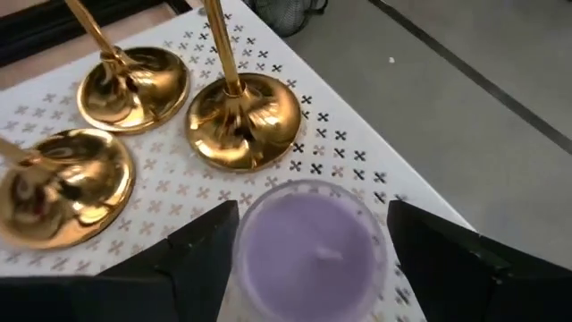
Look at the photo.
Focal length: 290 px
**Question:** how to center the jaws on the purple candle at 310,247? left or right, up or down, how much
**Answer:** left: 0.3 centimetres, down: 1.0 centimetres

